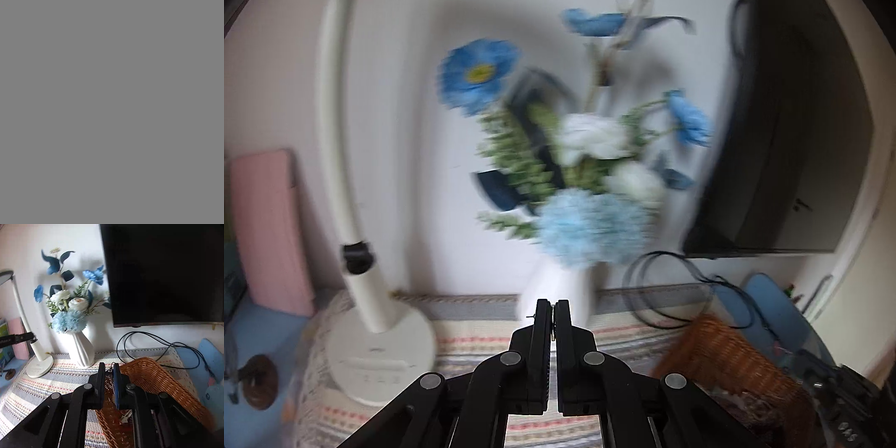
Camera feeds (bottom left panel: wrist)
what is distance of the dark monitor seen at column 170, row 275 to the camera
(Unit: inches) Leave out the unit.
8.2

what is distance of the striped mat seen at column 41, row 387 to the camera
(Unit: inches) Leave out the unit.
11.7

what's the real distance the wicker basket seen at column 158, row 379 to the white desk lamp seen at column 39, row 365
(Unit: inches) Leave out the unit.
18.9

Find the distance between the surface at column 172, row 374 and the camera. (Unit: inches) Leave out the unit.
11.4

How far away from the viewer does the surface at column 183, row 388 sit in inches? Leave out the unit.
7.0

